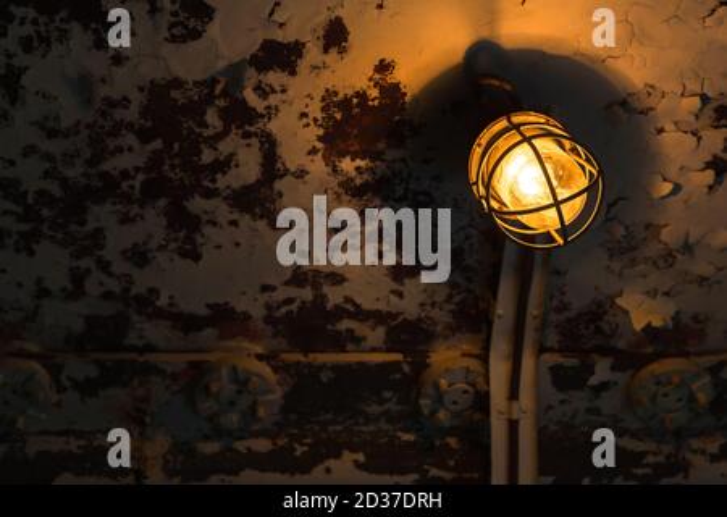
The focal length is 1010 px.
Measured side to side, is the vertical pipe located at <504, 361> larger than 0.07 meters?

no

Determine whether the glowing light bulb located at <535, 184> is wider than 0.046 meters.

yes

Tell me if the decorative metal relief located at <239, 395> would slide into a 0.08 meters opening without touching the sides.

no

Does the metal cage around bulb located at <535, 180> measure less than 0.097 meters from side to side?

no

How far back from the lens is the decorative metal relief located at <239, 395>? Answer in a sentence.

The depth is 1.209 meters.

